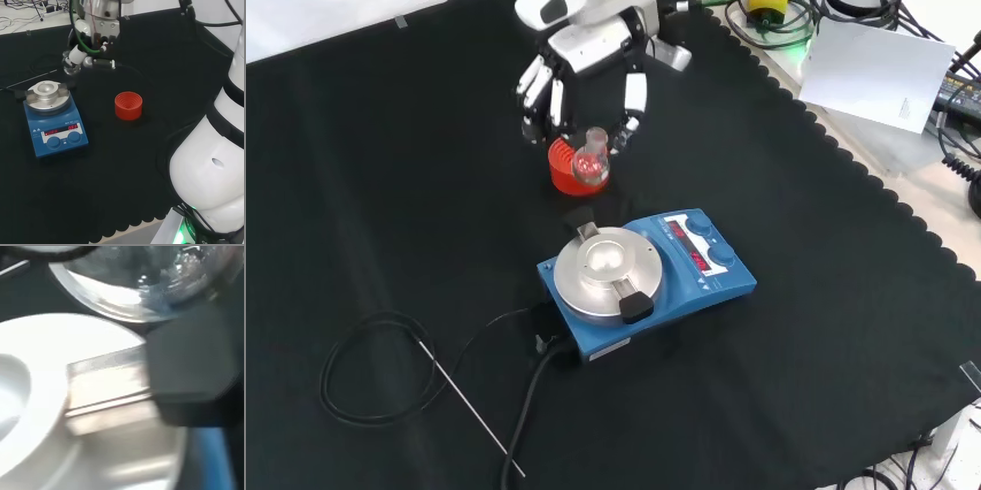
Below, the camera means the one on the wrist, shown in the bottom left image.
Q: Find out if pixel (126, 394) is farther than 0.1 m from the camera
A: Yes.
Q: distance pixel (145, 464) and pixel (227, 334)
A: 0.052 m.
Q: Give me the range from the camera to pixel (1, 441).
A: 0.249 m.
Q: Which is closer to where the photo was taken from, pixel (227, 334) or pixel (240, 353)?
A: Pixel (227, 334).
